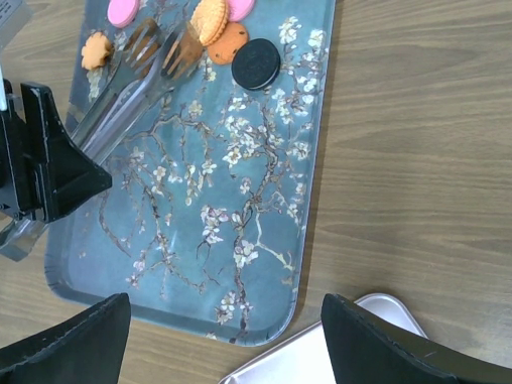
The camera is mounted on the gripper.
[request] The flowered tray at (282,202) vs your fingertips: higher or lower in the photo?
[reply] Higher.
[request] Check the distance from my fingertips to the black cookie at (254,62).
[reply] 28.3 cm.
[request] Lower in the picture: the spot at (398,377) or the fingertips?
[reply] The spot at (398,377).
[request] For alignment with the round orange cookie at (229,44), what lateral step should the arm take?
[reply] 0.4 cm right.
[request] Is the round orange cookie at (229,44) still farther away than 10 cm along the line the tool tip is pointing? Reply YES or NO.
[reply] YES.
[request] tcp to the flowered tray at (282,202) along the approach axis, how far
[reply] 16.8 cm.
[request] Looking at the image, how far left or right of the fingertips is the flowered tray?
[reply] 5.1 cm right.
